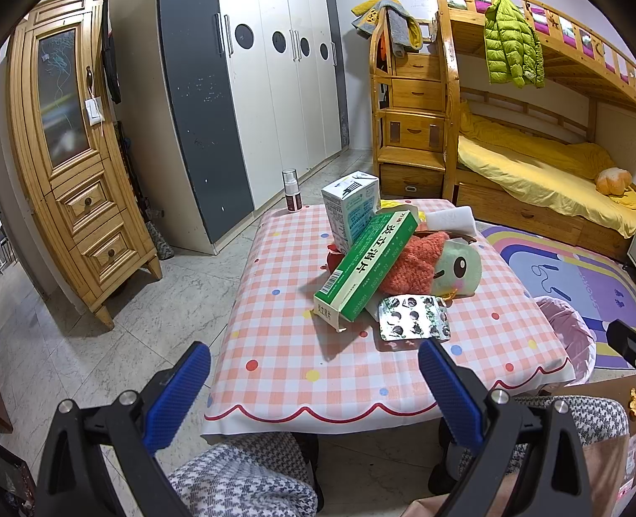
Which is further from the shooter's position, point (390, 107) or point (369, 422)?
point (390, 107)

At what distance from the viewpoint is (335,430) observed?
0.699 feet

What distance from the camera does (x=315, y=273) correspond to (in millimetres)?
396

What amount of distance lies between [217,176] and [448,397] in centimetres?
129.0

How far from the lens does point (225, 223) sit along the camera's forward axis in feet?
4.200

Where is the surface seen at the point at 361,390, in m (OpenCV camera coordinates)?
(0.045, 0.133, 0.235)

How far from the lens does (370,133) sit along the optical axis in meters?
2.625

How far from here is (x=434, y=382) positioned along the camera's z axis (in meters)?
0.088

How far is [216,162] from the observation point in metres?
1.119

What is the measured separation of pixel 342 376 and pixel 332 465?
43.9cm

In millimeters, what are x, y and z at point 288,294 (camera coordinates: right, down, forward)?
(-43, 51, 364)

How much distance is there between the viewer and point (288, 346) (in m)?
0.290

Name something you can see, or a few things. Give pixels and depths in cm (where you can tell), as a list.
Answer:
- pink-lined bin (566, 337)
- white-blue carton (348, 208): 30.4 cm
- green medicine box (362, 266): 27.3 cm
- green plush toy (457, 268): 31.1 cm
- orange knit cloth (415, 263): 29.3 cm
- small spray bottle (290, 196): 56.1 cm

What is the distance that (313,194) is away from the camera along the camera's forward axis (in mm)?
1776

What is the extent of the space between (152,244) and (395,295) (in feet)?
3.830

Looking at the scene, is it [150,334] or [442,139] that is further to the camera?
[442,139]

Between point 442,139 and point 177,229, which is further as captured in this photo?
point 442,139

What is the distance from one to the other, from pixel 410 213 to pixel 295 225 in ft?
0.982
